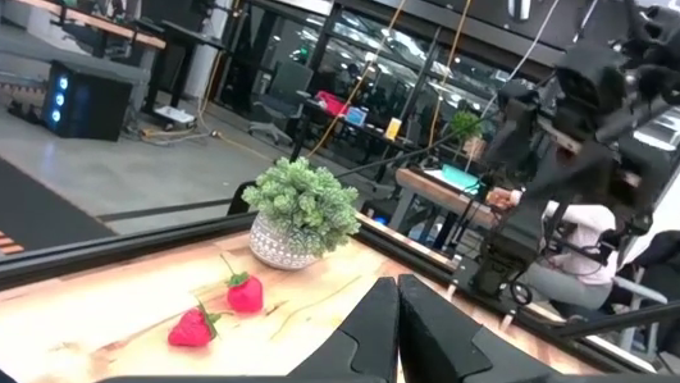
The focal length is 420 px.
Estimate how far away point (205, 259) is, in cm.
49.8
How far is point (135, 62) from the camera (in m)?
3.335
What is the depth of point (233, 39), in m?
4.796
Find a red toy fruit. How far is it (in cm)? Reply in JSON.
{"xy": [194, 332], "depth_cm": 34.6}
